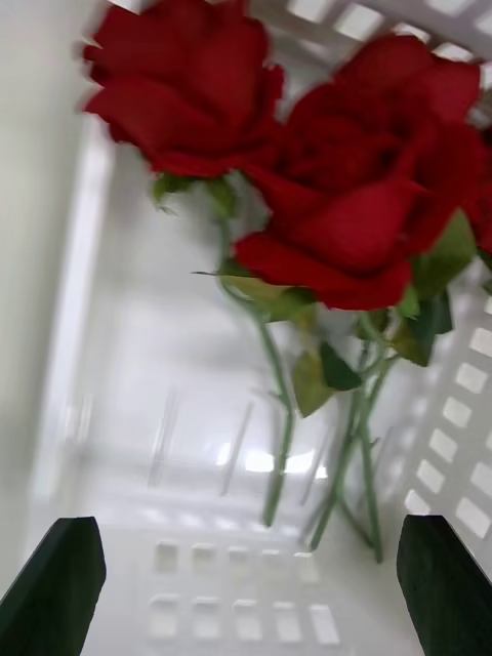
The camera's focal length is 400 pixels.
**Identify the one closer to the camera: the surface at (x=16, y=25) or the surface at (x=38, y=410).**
the surface at (x=16, y=25)

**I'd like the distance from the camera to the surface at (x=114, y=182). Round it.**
22 centimeters

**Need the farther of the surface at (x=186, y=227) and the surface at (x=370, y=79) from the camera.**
the surface at (x=186, y=227)

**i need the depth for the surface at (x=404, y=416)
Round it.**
30 centimeters

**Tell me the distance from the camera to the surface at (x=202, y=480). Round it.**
28 centimeters

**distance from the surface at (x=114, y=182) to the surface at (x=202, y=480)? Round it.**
20 centimeters

